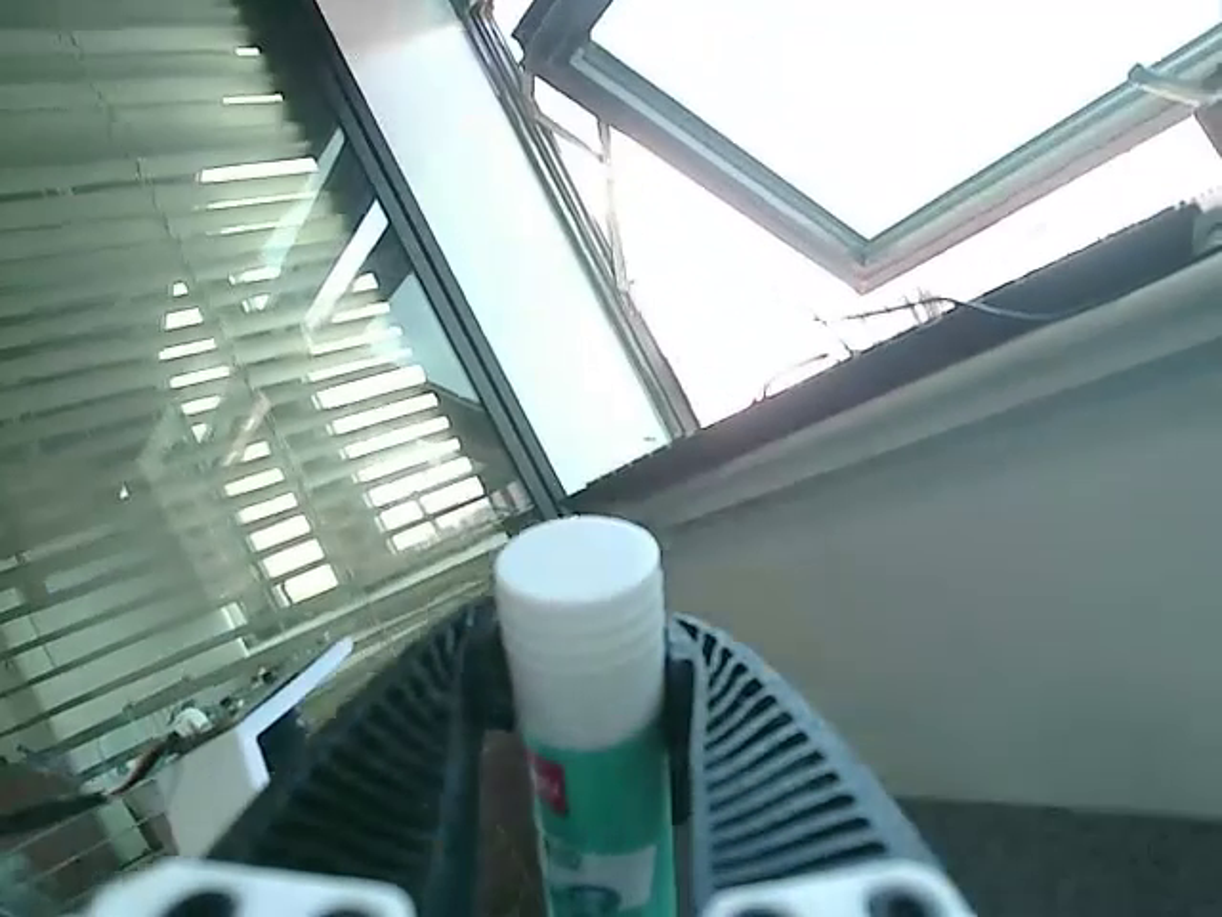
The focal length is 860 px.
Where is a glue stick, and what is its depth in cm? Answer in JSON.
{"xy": [579, 577], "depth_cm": 11.0}
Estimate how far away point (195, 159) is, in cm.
68.6
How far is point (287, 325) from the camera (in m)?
0.715
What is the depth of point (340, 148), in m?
0.735
